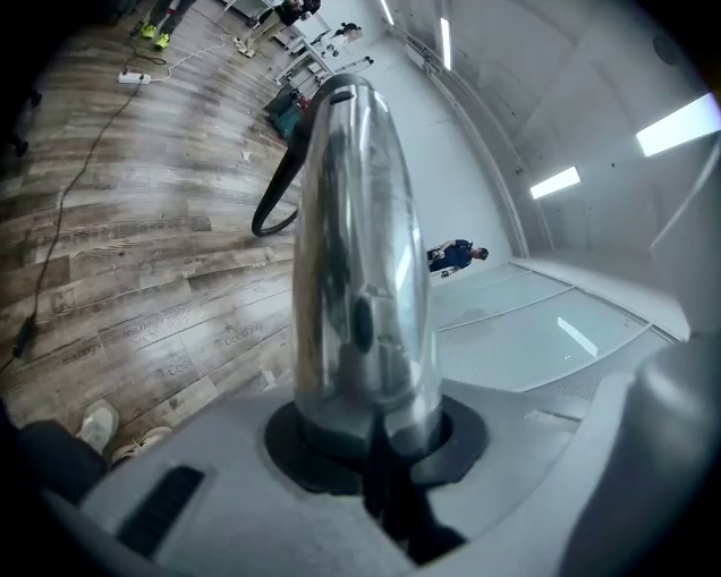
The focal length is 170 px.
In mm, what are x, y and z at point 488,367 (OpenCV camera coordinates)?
(958, 604, 1042)

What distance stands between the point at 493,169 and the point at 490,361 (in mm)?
3644

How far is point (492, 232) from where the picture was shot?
3102 mm

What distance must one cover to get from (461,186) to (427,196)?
0.799 metres

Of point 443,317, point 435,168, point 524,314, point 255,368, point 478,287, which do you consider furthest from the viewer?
point 435,168

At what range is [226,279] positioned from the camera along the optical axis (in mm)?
705

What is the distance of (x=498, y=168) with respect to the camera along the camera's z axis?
2.385 m

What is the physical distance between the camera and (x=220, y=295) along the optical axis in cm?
66.2

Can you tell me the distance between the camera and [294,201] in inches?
51.12

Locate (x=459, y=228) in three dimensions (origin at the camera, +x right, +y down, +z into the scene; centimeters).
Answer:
(219.0, -134.1, 336.2)

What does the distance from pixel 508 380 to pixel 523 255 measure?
331.8cm

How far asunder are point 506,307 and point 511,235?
8.290ft

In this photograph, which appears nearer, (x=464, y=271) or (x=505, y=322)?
(x=505, y=322)

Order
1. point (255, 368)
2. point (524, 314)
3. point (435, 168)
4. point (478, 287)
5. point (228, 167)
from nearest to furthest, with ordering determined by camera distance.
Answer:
point (255, 368)
point (228, 167)
point (524, 314)
point (478, 287)
point (435, 168)

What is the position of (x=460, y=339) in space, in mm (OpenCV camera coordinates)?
(1014, 521, 1549)

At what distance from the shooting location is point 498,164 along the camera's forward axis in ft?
8.039

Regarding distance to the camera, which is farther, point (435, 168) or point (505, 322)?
point (435, 168)

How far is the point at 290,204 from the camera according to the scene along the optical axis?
1252 mm

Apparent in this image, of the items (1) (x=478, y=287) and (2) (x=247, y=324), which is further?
(1) (x=478, y=287)

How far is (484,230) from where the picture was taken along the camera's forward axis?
3161mm

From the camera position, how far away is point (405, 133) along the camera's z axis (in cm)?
316.3

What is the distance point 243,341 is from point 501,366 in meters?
1.632

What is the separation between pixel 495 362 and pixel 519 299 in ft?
3.682
